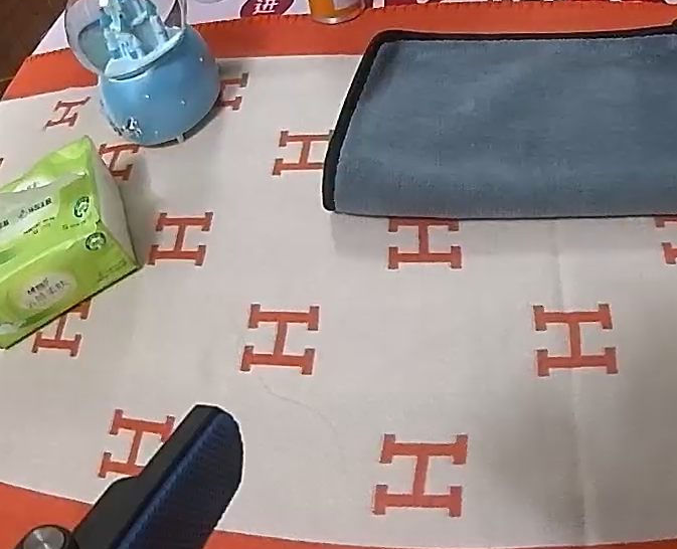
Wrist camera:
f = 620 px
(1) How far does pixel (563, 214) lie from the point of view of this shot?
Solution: 14.4in
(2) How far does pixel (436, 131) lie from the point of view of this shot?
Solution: 16.5in
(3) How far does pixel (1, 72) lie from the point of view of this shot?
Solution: 47.6in
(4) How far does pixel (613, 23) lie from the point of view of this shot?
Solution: 18.4in
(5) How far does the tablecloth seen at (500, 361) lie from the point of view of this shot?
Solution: 13.2in
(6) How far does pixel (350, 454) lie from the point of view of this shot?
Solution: 12.8in
